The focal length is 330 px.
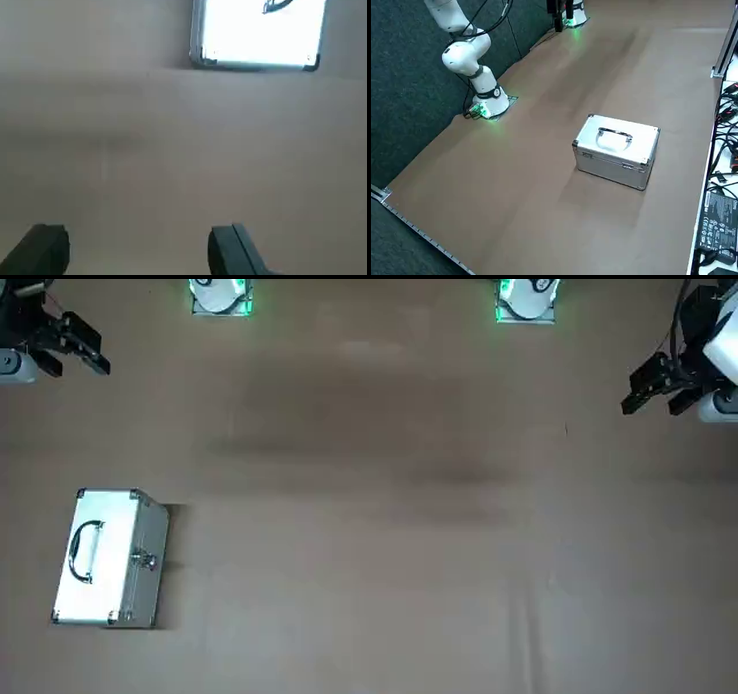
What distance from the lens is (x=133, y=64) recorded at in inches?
22.45

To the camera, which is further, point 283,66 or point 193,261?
point 193,261

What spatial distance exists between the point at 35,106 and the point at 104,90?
12.8 cm

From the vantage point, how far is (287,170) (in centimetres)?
64.2

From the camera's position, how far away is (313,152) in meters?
0.637

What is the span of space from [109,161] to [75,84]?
0.152 m

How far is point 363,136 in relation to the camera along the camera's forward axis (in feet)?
2.085

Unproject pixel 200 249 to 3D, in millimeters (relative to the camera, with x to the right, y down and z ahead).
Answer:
(33, 224, 673)

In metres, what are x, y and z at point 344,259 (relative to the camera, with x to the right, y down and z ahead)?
(0.325, 0.247, 0.701)

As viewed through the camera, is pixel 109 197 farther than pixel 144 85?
Yes

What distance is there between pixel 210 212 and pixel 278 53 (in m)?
0.330

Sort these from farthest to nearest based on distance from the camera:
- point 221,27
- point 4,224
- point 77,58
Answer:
point 4,224, point 77,58, point 221,27

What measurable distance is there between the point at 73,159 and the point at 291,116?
16.05 inches

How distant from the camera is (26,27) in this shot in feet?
1.775

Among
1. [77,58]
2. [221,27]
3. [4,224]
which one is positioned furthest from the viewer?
[4,224]

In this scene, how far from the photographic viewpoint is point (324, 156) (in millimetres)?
640

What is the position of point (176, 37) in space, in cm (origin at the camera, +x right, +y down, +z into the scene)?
(-1.2, -17.1, 56.4)

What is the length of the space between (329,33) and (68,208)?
57.2 cm

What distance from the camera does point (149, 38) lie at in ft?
1.841

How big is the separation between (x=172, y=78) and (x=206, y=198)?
239 mm

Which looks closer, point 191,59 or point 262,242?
point 191,59

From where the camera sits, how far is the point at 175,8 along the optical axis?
552 mm

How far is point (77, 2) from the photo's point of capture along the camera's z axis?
53.7 cm
